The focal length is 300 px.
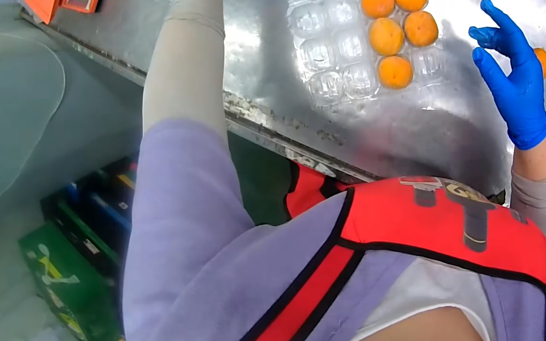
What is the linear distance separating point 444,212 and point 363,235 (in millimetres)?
79

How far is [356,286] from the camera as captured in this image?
0.193 metres

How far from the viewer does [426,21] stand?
0.328 metres

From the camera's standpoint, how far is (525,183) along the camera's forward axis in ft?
0.830

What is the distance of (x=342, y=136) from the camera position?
0.472 metres

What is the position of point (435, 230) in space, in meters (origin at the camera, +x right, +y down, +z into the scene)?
(0.130, 0.055, 0.214)

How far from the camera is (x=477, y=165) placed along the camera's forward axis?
16.15 inches

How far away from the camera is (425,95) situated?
0.402 m

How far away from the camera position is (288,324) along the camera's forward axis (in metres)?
0.175

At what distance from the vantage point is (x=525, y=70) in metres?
0.207

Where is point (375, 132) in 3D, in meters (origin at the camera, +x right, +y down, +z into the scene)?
(0.165, -0.059, 0.452)

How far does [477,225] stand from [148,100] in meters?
0.345

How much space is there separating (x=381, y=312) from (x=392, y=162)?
32.9 cm

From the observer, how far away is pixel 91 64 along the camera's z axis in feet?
3.115

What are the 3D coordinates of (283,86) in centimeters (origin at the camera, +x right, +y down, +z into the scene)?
(1.7, -13.8, 47.3)

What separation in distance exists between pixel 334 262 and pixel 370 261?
2.7 cm
